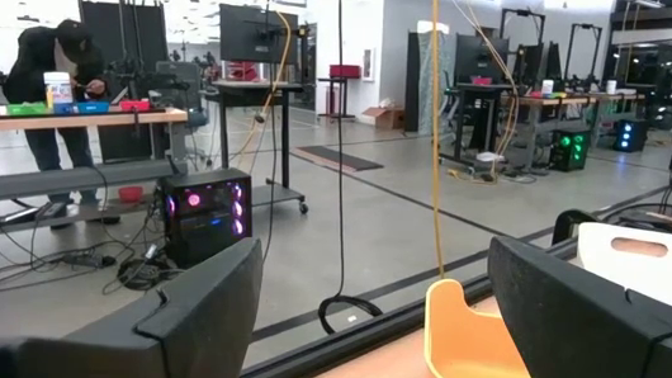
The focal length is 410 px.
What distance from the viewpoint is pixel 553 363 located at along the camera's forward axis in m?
0.080

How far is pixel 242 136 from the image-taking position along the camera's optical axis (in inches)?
128.28

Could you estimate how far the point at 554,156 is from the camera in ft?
11.900

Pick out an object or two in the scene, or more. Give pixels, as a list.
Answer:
- bench (53, 123)

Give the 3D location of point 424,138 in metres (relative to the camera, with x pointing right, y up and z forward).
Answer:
(1.028, 0.587, 4.786)

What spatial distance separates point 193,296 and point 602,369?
70 millimetres

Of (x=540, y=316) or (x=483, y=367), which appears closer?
(x=540, y=316)

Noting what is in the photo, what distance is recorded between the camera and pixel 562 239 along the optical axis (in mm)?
645

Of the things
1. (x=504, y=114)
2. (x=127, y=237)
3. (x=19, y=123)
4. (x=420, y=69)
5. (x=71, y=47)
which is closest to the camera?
(x=19, y=123)

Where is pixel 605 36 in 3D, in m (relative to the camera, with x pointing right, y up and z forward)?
(2.735, 1.552, 4.090)

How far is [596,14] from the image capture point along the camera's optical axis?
410.0 centimetres

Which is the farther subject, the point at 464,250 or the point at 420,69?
the point at 420,69

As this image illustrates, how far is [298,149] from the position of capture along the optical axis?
14.164ft

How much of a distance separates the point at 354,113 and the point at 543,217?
10.449ft

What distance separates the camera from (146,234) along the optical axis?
8.278 feet

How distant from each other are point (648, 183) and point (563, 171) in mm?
630

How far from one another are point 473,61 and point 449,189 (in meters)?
1.126

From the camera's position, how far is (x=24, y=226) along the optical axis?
2.220 m
